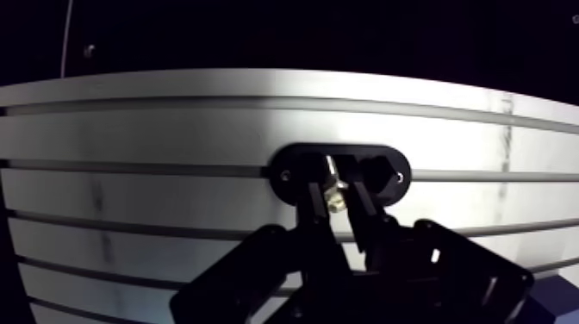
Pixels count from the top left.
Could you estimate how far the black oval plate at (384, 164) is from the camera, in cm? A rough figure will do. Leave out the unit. 23
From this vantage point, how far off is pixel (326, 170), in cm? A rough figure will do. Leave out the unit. 20
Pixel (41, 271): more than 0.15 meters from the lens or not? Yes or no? yes
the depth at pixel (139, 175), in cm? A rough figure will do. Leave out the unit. 24
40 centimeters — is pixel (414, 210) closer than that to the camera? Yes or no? yes
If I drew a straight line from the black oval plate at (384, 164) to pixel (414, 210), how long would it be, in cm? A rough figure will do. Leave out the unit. 5
